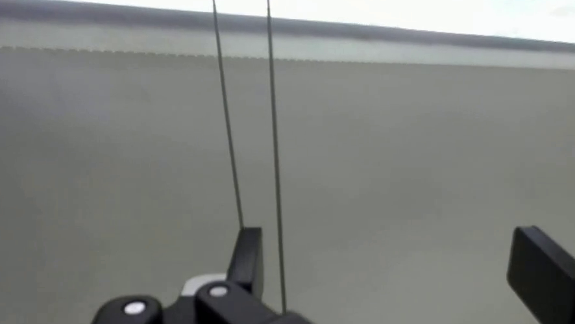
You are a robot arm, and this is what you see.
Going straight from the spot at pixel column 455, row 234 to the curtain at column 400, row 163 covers 5.7 centimeters.
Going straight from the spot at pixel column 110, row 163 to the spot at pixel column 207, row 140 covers 4.5 centimeters.
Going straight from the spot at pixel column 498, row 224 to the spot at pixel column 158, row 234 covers 21.8 centimeters.
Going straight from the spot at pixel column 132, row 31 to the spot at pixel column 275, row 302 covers 14.3 centimeters.
